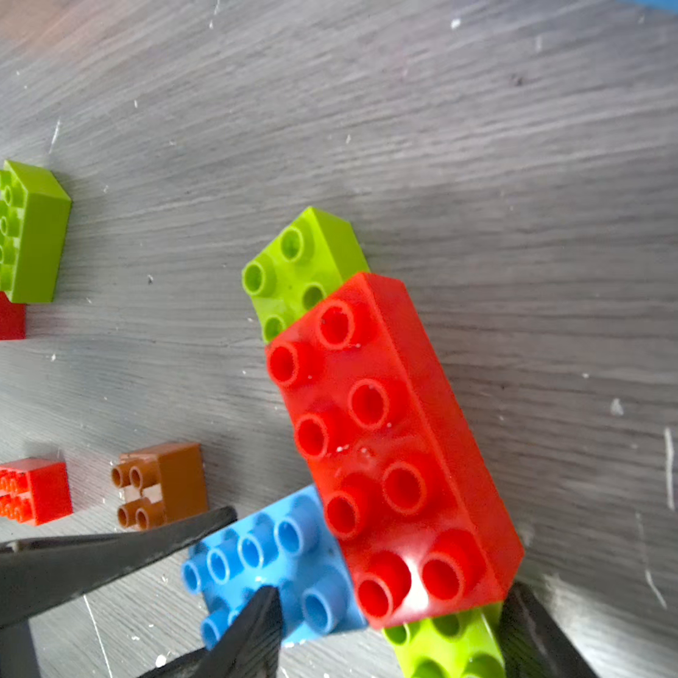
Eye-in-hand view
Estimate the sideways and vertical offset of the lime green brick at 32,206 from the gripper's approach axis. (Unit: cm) left: 19.5, up: 6.3
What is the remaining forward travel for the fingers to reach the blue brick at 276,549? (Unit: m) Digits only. 0.010
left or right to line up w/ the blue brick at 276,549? left
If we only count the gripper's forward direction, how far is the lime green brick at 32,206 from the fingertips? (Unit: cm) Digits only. 16.4
